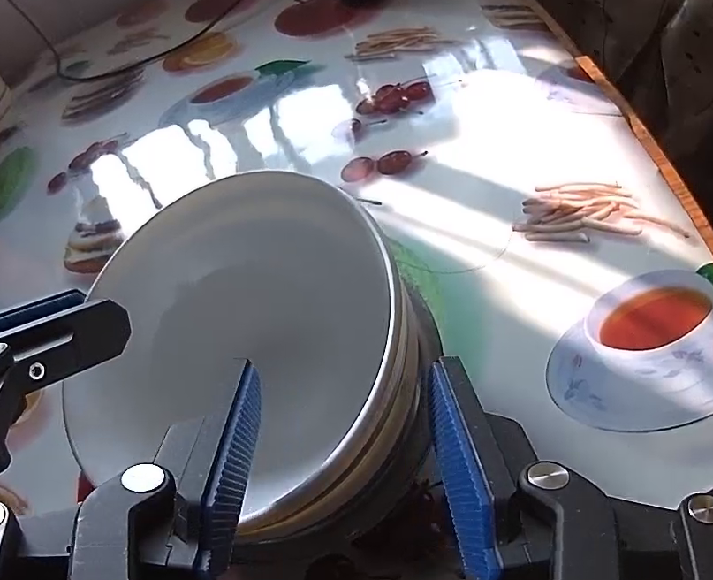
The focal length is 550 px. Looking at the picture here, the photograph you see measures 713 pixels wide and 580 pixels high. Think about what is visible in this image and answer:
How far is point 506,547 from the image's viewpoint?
73mm

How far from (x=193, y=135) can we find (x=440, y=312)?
0.233 meters

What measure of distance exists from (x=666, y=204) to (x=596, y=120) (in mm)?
67

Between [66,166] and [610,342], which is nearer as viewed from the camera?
[610,342]

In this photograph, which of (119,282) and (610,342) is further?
(610,342)

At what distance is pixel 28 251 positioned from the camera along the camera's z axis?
340mm

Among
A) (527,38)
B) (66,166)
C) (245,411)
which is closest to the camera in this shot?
(245,411)

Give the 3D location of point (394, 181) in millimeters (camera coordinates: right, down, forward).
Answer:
(20, -57, 282)

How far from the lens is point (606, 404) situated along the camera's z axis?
0.614 ft

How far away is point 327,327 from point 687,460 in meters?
0.140

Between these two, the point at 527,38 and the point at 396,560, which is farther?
the point at 527,38

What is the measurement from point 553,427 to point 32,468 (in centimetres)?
24.8

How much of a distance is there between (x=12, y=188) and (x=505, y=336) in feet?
1.374

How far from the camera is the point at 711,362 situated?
0.593 ft

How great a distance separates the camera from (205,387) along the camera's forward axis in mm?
161

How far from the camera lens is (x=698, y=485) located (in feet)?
0.518

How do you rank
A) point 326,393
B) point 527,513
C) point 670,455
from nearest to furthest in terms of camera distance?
point 527,513
point 326,393
point 670,455

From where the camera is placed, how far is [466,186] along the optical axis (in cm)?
26.5

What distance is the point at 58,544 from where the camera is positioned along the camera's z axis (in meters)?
0.067

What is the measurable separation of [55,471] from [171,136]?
9.74 inches

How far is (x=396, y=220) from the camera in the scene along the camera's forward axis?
26.6cm

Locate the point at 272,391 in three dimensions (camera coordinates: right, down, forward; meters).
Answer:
(-0.024, 0.029, 0.151)

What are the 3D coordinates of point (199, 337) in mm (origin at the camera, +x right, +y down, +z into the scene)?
(-50, 16, 168)
